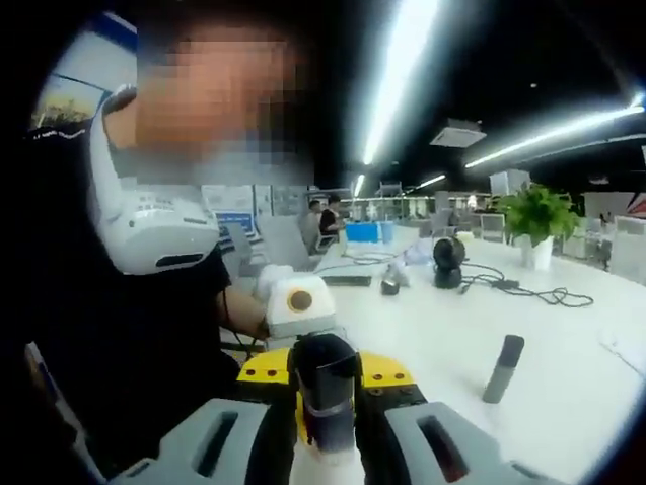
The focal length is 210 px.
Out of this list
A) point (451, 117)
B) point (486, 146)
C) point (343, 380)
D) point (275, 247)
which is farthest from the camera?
point (486, 146)

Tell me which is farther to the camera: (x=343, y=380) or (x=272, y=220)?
(x=272, y=220)

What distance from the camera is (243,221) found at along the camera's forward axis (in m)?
2.508

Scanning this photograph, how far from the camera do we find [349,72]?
1.976 meters

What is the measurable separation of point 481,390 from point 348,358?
0.214 m

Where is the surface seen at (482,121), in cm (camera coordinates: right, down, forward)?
(262.2, -208.1, 242.8)

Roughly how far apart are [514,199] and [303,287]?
807 mm

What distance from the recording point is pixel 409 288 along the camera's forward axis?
0.543 meters

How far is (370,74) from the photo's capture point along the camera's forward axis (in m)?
1.977

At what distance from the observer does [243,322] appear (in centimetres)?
35.4

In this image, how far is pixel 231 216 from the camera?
229.7 centimetres

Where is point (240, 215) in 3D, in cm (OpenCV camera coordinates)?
(-100.0, -33.1, 247.4)

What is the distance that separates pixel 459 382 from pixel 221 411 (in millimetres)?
265

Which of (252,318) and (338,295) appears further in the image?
(338,295)

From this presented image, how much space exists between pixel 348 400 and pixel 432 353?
0.745 ft

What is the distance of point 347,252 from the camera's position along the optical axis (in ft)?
3.798

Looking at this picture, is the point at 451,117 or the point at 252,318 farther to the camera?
the point at 451,117

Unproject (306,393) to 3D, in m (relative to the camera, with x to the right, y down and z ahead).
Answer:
(-0.009, 0.078, 0.092)

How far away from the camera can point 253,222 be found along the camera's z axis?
2.692m

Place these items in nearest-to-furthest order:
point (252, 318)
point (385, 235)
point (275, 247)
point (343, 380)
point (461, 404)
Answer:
point (343, 380) < point (461, 404) < point (252, 318) < point (275, 247) < point (385, 235)

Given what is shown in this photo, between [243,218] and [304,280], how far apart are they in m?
2.511

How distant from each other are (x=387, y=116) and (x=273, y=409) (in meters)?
3.607

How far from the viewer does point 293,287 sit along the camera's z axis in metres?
0.215
